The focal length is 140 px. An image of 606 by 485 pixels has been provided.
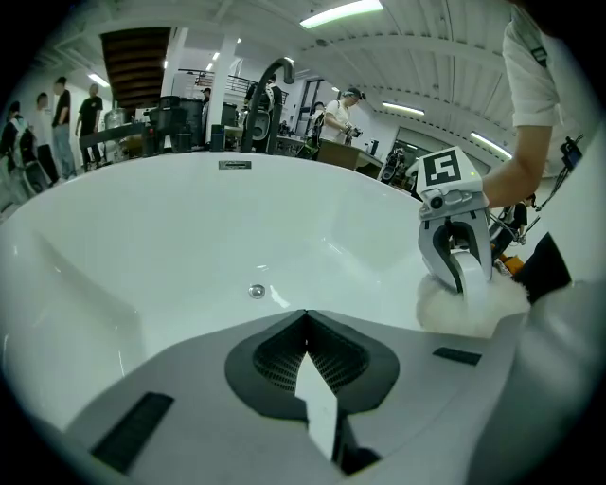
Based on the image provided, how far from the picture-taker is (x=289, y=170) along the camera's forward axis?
552mm

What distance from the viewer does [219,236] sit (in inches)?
17.90

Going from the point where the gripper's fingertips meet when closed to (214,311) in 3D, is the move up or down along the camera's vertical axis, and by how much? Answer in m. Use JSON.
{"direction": "down", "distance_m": 0.210}

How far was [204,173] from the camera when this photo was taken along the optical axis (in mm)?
347

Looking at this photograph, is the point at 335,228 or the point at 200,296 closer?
the point at 200,296

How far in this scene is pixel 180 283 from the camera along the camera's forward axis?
401mm

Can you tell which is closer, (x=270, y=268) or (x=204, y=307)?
(x=204, y=307)

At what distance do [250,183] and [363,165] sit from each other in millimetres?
1405

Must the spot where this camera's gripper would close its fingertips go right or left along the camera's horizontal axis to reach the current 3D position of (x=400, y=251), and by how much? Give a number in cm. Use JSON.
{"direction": "right", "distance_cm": 50.9}

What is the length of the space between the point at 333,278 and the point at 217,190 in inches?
25.07

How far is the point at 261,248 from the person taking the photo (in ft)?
1.995

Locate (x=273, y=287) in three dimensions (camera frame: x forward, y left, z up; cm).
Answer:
(59.1, 14.1, -20.9)

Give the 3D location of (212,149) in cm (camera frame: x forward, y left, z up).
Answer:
(35.8, 29.3, 28.4)

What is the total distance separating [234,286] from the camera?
21.06 inches

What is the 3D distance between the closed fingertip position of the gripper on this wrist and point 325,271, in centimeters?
65.1

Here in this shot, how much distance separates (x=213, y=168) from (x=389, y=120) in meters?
6.548

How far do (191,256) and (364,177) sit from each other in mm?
941

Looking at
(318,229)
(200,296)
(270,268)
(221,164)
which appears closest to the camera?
(221,164)

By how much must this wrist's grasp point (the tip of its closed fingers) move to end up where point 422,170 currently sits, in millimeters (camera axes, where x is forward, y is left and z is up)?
(63, -175, 160)

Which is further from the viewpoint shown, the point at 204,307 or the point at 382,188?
the point at 382,188

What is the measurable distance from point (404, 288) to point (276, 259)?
0.673 m

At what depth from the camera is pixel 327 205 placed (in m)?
0.813

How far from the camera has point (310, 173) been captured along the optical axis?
63.3cm

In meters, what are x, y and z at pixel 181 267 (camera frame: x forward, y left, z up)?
(0.389, 0.422, -0.096)

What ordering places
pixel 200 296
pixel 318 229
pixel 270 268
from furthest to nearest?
pixel 318 229 > pixel 270 268 > pixel 200 296

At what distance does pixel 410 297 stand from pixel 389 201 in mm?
521

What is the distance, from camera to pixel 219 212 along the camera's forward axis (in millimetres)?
425
